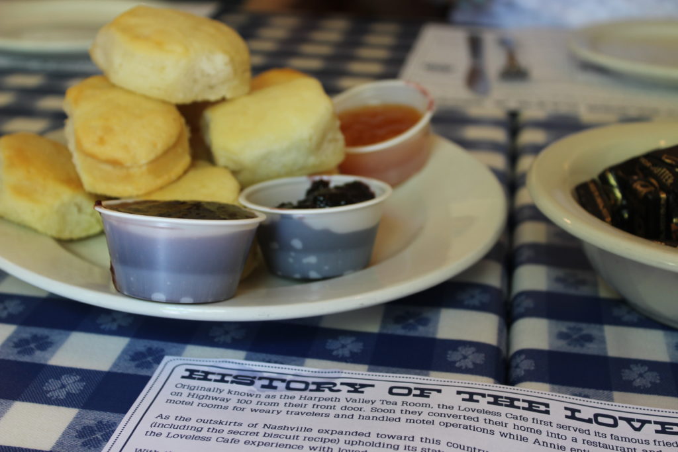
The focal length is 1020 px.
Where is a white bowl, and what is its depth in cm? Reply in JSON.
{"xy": [396, 147], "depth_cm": 45.7}
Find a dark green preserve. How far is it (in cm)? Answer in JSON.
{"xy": [184, 208], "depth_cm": 36.5}
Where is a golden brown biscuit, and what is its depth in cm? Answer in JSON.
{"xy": [172, 55], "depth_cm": 41.0}
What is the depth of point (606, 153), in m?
0.416
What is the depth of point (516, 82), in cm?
59.0
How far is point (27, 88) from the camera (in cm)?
58.5
